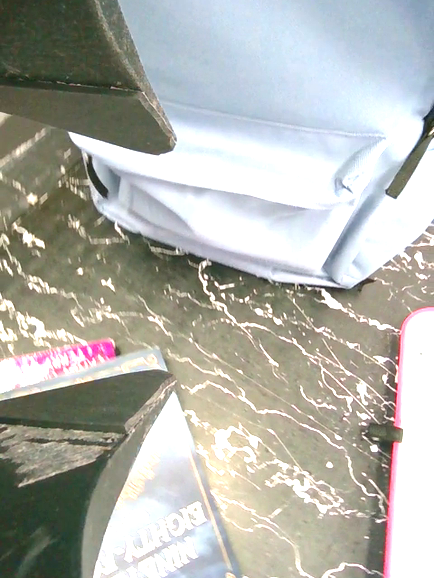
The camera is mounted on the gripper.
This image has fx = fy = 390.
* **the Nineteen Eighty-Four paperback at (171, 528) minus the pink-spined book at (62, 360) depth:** -2 inches
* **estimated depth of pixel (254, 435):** 15 inches
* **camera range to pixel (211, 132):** 11 inches
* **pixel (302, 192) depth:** 11 inches
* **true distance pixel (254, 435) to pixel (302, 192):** 9 inches
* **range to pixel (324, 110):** 10 inches
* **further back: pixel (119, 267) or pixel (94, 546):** pixel (119, 267)
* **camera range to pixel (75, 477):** 3 inches
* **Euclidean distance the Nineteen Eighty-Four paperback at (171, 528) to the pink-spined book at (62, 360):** 7 inches
